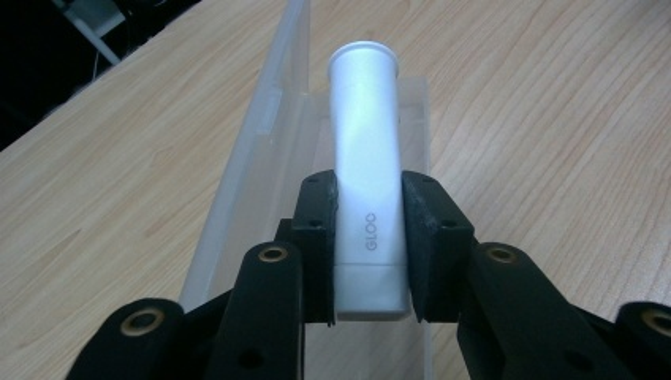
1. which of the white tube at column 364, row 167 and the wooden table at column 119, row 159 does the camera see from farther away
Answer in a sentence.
The wooden table is the more distant one.
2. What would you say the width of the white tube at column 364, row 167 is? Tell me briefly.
Something like 1.8 centimeters.
